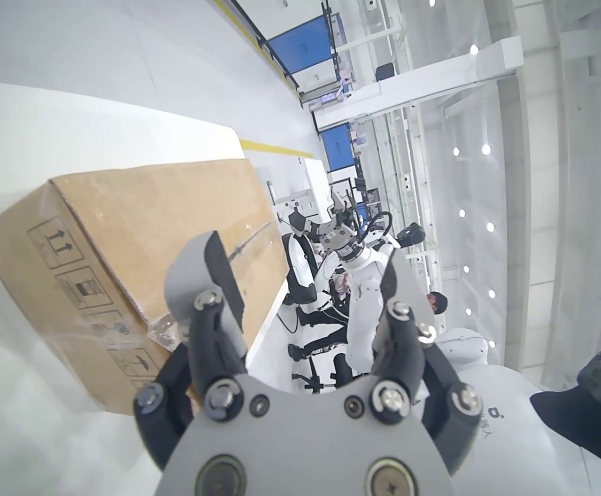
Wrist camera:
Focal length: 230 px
### What is the depth value of pixel x=113, y=320?
a) 16.9 centimeters
b) 8.6 centimeters
c) 23.7 centimeters
d) 12.1 centimeters
a

### Give the 3D distance separating pixel x=445, y=29 and pixel x=166, y=118.
a) 1334.4 centimeters
b) 657.1 centimeters
b

### Guess how far pixel x=166, y=118 is from the lens.
a) 15.3 centimeters
b) 26.0 centimeters
c) 44.3 centimeters
d) 9.0 centimeters
c

### Guess how far the box located at x=155, y=221 is from the lens.
a) 11.2 centimeters
b) 19.5 centimeters
c) 33.7 centimeters
d) 58.4 centimeters
b

